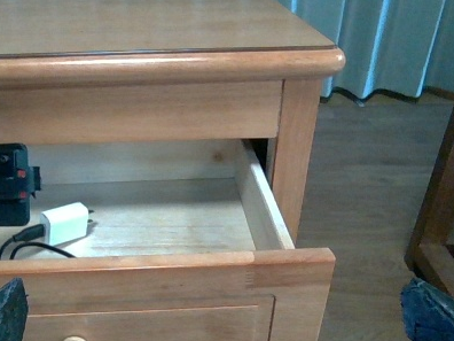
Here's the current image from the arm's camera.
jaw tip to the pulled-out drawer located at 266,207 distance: 13 inches
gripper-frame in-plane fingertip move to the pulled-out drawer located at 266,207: right by 3 inches and down by 6 inches
